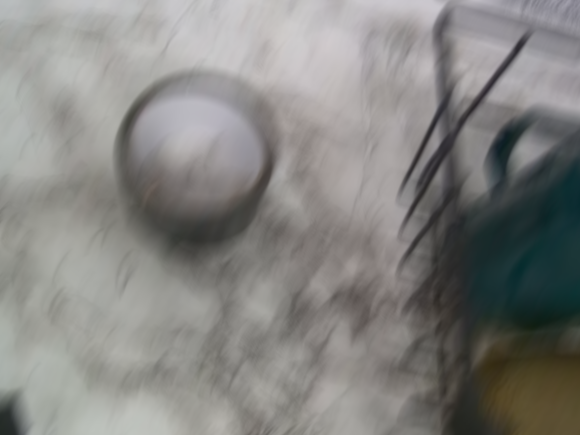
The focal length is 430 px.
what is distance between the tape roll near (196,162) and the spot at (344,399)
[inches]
6.6 in

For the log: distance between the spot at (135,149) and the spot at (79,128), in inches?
2.9 in

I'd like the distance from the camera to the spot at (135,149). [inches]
9.3 in

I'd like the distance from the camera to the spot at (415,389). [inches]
10.9 in

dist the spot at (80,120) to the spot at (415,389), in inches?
10.7 in

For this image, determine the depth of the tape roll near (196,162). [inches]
11.5 in

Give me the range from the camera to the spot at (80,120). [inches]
11.0 in

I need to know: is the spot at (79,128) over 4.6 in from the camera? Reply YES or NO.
YES

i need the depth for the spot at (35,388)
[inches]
8.6 in

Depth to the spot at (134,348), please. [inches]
9.4 in

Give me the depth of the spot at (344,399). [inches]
10.3 in

